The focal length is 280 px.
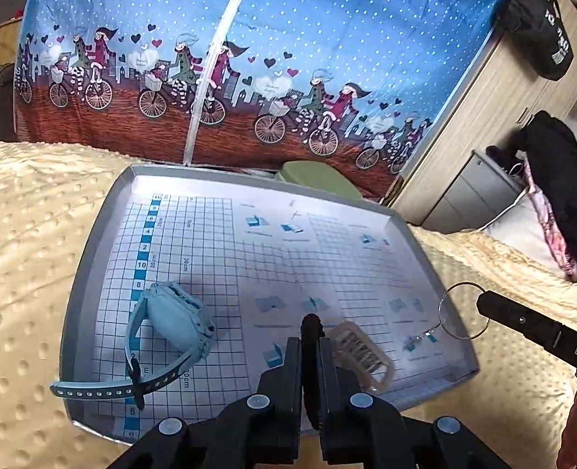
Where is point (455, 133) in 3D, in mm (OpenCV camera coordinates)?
(664, -437, 959)

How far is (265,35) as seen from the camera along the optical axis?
0.615 metres

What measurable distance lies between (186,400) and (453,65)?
1076 mm

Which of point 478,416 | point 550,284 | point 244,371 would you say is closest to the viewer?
point 244,371

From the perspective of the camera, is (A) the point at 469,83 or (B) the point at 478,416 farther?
(A) the point at 469,83

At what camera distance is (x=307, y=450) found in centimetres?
15.2

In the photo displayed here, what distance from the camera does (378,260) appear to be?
13.21 inches

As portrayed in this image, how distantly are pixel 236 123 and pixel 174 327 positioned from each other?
29.70 inches

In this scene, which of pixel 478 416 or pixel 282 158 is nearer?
pixel 478 416

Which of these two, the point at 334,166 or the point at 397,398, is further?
the point at 334,166

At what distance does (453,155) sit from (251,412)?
1255mm

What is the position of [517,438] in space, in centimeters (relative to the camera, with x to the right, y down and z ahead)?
(27.0, 22.9, 18.2)

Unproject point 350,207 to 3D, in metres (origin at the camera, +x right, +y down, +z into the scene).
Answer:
(0.080, -0.036, 0.364)

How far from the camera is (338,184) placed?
0.897m

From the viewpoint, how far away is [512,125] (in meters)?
0.897

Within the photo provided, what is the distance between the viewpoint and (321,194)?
1.129 feet

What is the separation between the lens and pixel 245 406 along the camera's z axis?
0.066m

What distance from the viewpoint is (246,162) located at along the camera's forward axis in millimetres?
902

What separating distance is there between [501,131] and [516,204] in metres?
0.459

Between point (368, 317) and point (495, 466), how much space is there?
23.4 centimetres

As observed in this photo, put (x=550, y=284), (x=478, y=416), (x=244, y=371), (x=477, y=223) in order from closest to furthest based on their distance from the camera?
1. (x=244, y=371)
2. (x=478, y=416)
3. (x=550, y=284)
4. (x=477, y=223)

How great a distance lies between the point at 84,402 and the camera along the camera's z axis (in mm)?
120

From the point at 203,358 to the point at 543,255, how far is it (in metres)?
0.895
